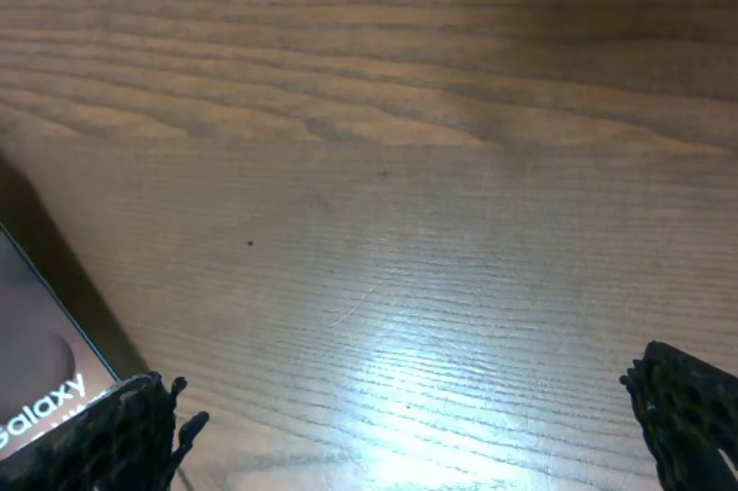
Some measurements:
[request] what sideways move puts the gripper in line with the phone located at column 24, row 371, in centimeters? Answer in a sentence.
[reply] Laterally, the phone located at column 24, row 371 lies away from the gripper tips by 23.2 centimeters left.
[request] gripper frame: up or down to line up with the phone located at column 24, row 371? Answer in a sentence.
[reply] In the tool frame, pointing straight at the phone located at column 24, row 371 requires the gripper to move down.
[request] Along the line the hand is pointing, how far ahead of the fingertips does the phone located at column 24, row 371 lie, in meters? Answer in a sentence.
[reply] The approach-axis offset between the TCP and the phone located at column 24, row 371 is 0.155 meters.
